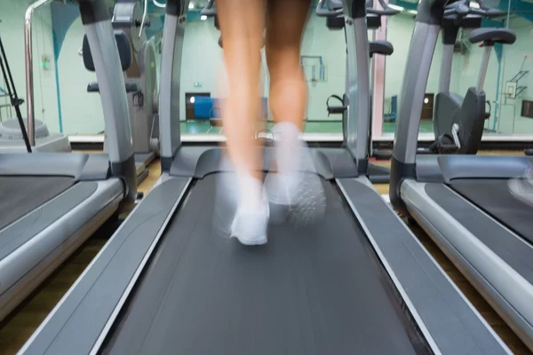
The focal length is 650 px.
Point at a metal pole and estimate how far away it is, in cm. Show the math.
Location: (483, 67)
Edge pixels: (478, 91), (489, 45)
Size in pixels = sqrt((489 - 478)^2 + (91 - 45)^2) = 47 px
Physical size ≈ 23.2 cm
Depth = focal length * physical size / size in pixels = 650 * 23.2 / 47 = 320.9 cm
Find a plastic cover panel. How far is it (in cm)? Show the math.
Location: (218, 164)
Edge pixels: (173, 161), (354, 162)
Size in pixels = sqrt((354 - 173)^2 + (162 - 161)^2) = 181 px
Physical size ≈ 75.5 cm
Depth = focal length * physical size / size in pixels = 650 * 75.5 / 181 = 271.1 cm
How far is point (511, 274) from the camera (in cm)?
185.2
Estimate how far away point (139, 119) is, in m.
3.606
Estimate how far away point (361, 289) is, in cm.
186.1
